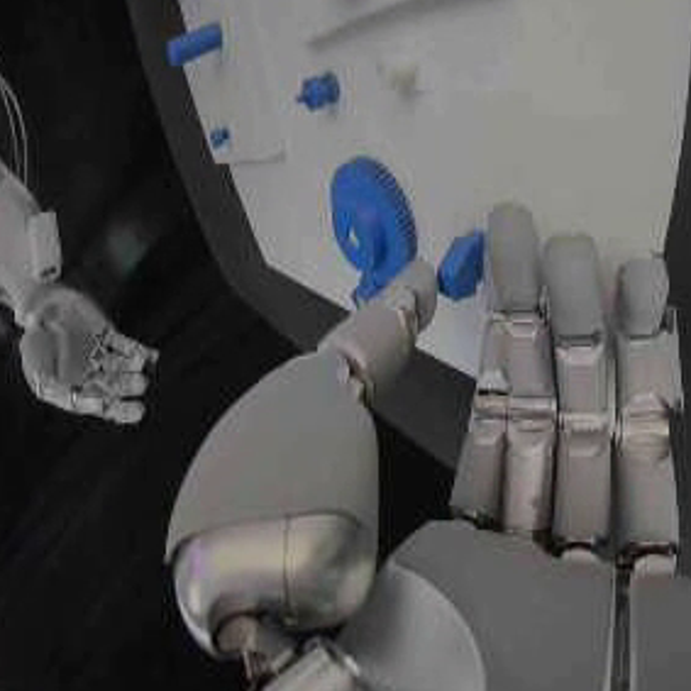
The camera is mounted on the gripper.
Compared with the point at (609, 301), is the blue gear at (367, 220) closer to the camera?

no

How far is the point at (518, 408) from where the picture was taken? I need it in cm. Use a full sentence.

In this image, the depth of the point at (518, 408) is roughly 9 cm.

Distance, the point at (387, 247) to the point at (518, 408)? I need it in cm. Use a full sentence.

The point at (518, 408) lies at a distance from the point at (387, 247) of about 10 cm.

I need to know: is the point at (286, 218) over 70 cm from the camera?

no

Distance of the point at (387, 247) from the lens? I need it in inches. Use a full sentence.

Relative to the camera, the point at (387, 247) sits at a depth of 7 in.

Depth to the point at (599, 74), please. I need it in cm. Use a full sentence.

Measured from the camera, the point at (599, 74) is 7 cm away.

